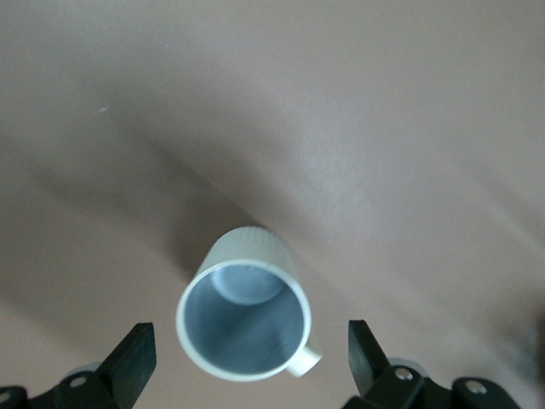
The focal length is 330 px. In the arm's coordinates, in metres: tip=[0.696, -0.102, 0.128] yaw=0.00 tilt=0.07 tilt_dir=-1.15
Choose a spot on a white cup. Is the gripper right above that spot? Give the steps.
White cup: at (243, 314)
Going straight down, the gripper lands at: (256, 248)
Gap right in the picture ≈ -0.012 m
Gap up in the picture ≈ -0.050 m
Picture right, in the arm's axes = (cos(yaw), sin(yaw)) = (cos(0.00), sin(0.00)) = (1.000, 0.000)
Picture up, in the arm's axes = (-sin(yaw), cos(yaw)) = (0.000, 1.000)
Move = gap right · picture right + gap up · picture up = -0.012 · (1.000, 0.000) + (-0.050) · (0.000, 1.000) = (-0.012, -0.050) m
New position = tip + move = (0.696, -0.102) + (-0.012, -0.050) = (0.684, -0.152) m
Distance to move = √((-0.012)² + (-0.050)²) = 0.051 m
Lined up (within 0.02 m)? 0.051 ≥ 0.02, so no
